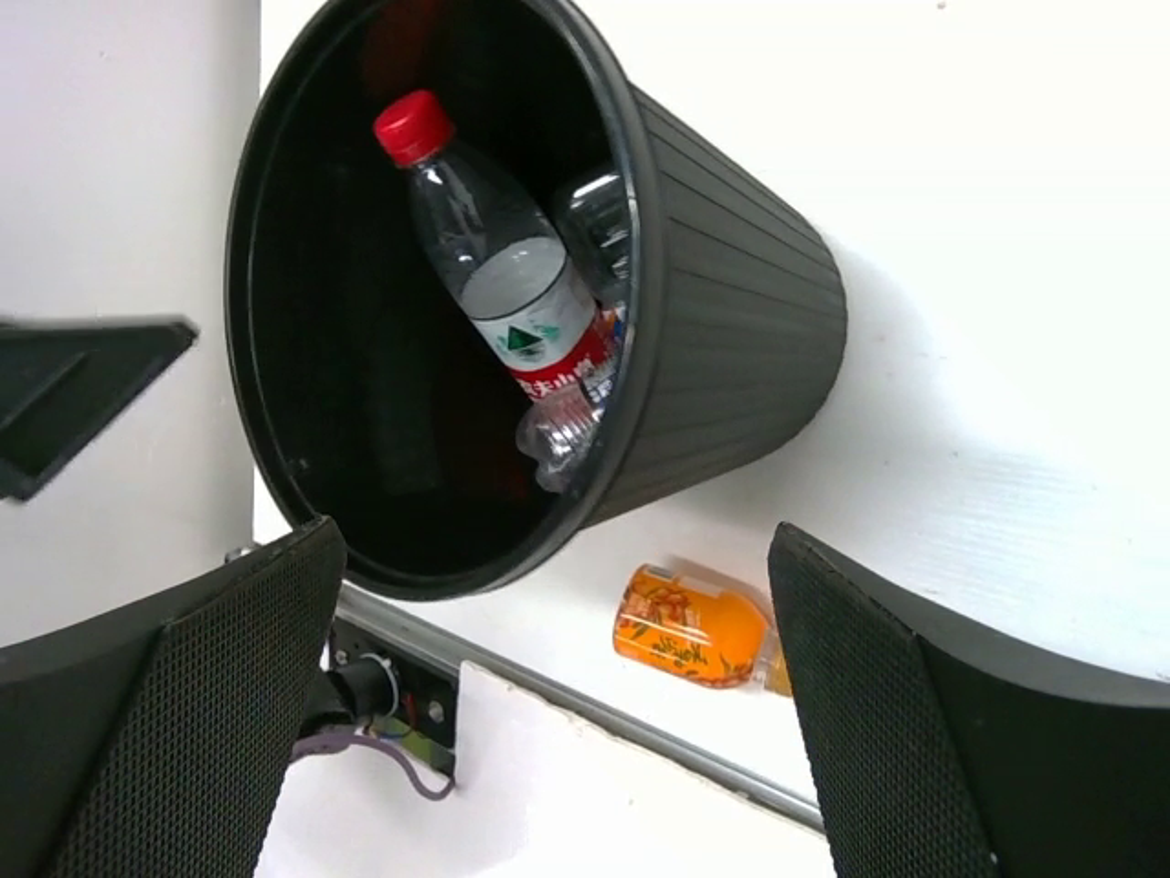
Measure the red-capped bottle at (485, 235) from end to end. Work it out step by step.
Actual size ~ 15.7 cm
Opposite edges: (396, 102), (580, 377)
Size in pixels = sqrt((580 - 396)**2 + (377 - 102)**2) = 331 px
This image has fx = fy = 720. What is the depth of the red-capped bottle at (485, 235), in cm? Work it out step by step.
Depth = focal length * actual size / size in pixels = 720 * 15.7 / 331 = 34.2 cm
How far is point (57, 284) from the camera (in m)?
0.714
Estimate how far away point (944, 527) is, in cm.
40.3
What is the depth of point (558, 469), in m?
0.367
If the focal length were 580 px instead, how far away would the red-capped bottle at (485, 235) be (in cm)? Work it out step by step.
Depth = focal length * actual size / size in pixels = 580 * 15.7 / 331 = 27.5 cm
